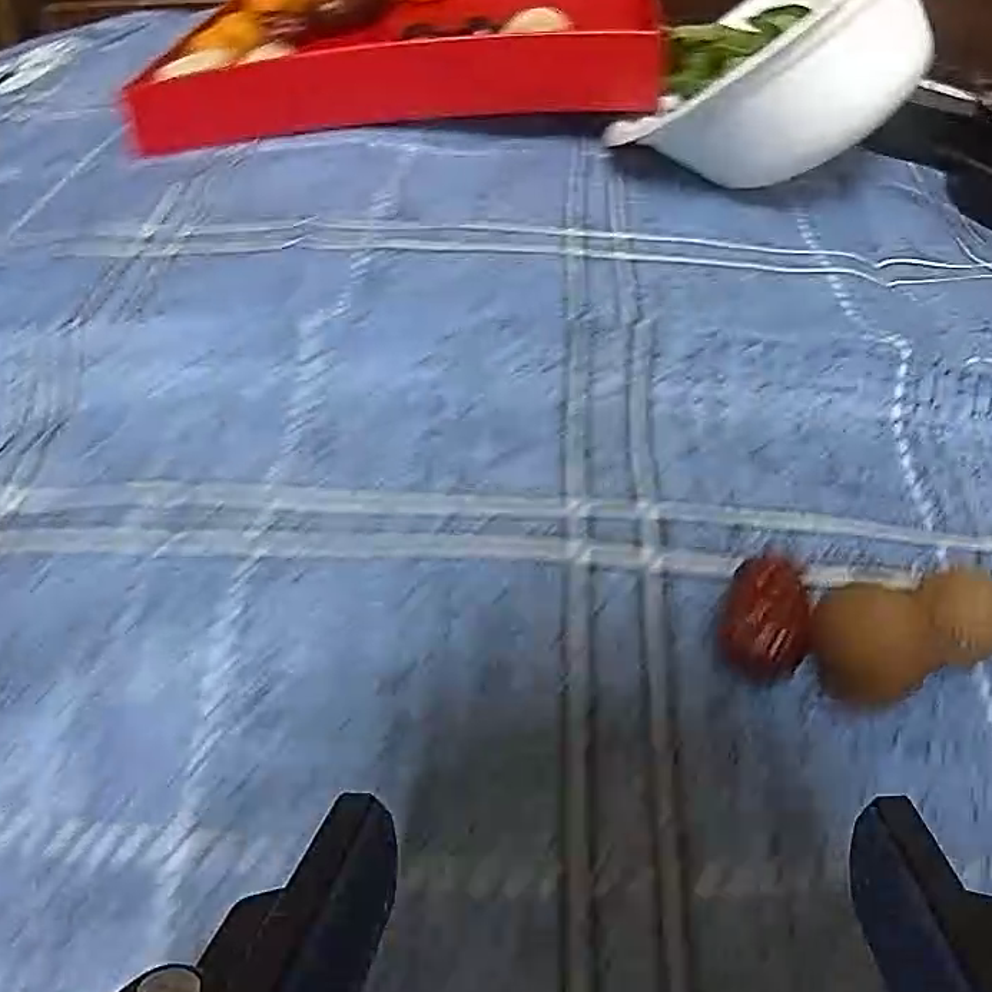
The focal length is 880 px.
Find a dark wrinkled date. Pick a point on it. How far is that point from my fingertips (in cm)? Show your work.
Where the fingertips would meet: at (606, 819), depth ≈ 13.1 cm
Dark wrinkled date: at (765, 610), depth ≈ 16.8 cm
Forward = object depth - fingertip depth = 16.8 - 13.1 = 3.7 cm
Right of the fingertips ≈ 3.1 cm
Down from the fingertips ≈ -3.1 cm
Straight-line distance = sqrt(forward^2 + right^2 + down^2) = sqrt(3.7^2 + 3.1^2 + (-3.1)^2) = 5.7 cm
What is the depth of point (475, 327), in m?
0.237
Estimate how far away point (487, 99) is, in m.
0.317
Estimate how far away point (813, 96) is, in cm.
25.4
